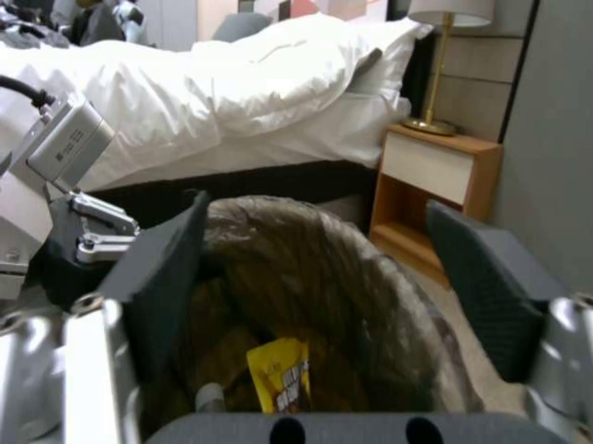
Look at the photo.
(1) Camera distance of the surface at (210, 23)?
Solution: 309.6 centimetres
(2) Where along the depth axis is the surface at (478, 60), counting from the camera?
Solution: 125.4 centimetres
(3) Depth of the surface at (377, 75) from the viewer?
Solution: 134.0 centimetres
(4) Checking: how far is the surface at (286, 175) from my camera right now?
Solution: 107.9 centimetres
